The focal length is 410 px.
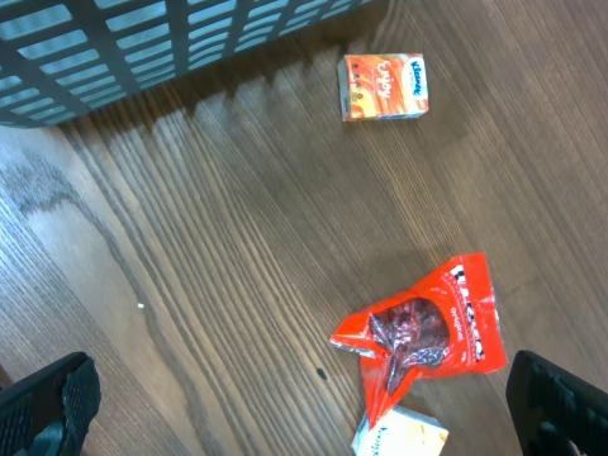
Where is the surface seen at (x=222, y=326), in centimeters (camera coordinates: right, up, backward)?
(-7.0, -8.4, -35.0)

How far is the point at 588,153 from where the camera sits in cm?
43.1

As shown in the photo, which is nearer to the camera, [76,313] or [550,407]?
[550,407]

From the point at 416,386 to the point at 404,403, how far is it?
0.02 meters

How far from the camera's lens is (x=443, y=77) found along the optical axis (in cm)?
39.4

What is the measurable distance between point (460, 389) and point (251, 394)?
0.20m

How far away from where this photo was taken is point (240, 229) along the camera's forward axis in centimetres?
35.3

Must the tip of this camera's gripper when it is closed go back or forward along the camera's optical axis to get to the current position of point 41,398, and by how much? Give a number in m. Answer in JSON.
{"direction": "back", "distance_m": 0.019}

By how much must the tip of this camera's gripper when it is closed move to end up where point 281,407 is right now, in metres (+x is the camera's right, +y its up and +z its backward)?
(-0.018, -0.124, -0.266)

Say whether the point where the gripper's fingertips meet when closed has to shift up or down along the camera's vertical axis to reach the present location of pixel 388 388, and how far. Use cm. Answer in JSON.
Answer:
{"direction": "down", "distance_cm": 9.8}

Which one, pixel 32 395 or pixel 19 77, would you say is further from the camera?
pixel 19 77

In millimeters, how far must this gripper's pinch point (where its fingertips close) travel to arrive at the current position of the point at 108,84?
232

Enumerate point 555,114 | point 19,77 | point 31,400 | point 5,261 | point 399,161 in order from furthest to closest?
point 555,114
point 399,161
point 5,261
point 19,77
point 31,400

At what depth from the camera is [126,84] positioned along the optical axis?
26.9 cm

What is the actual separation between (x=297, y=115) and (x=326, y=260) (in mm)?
131

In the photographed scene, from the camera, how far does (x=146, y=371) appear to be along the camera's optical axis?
33.7cm

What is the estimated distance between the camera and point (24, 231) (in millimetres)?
317

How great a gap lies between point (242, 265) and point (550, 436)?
29.1cm

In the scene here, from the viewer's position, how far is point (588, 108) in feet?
1.41

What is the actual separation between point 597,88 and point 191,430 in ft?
1.72

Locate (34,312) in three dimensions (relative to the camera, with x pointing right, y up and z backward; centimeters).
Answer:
(-21.1, -6.6, -31.9)

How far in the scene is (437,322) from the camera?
348mm

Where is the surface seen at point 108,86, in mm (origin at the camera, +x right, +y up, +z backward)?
(-123, 89, -258)

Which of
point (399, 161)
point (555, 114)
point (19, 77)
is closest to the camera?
point (19, 77)

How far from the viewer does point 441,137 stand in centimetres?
39.4

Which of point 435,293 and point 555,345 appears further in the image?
point 555,345

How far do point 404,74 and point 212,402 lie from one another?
32.6cm
